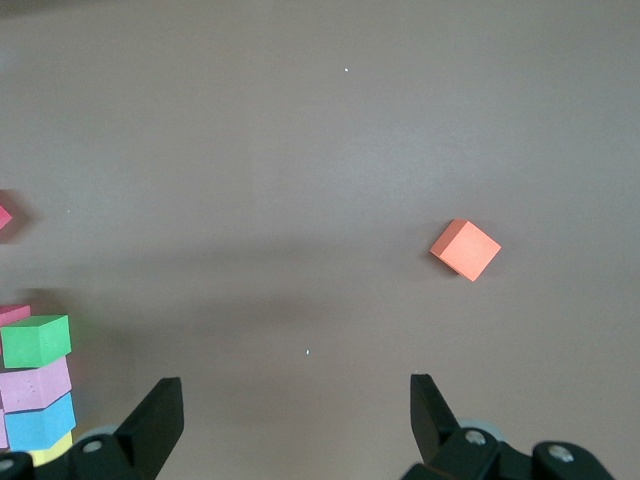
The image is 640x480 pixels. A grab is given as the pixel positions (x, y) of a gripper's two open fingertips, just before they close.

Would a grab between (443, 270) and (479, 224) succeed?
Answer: Yes

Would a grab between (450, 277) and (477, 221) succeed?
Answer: Yes

